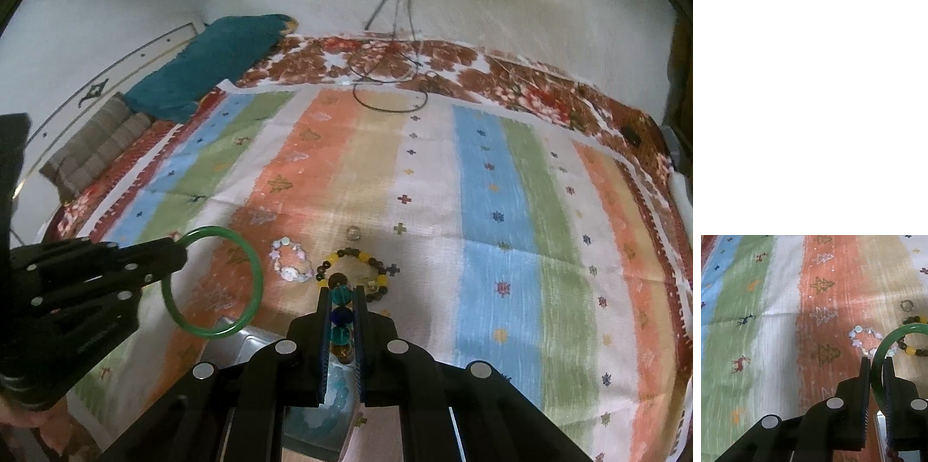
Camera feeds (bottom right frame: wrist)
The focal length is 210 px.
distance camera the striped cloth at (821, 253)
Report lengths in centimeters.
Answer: ~39.1 cm
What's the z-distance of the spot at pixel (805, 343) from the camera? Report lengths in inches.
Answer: ~12.2 in
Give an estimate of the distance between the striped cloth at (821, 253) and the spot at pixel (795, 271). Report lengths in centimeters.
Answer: ~6.8 cm
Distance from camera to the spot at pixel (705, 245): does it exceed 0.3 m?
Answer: Yep
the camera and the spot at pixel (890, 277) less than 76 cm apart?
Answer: Yep
